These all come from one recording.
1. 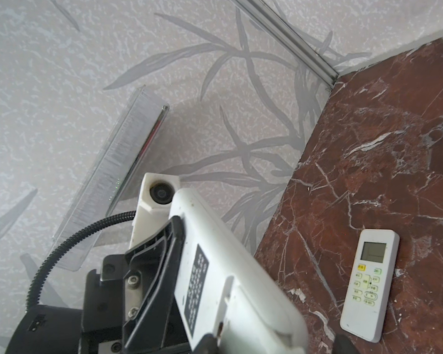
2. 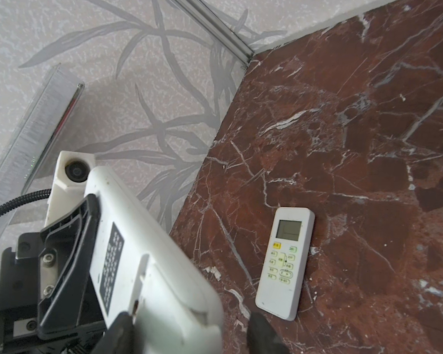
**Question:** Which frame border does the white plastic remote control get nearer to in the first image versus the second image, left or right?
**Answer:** right

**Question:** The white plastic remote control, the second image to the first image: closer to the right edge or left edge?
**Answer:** right edge

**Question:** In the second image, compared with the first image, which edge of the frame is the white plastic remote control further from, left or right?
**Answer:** right

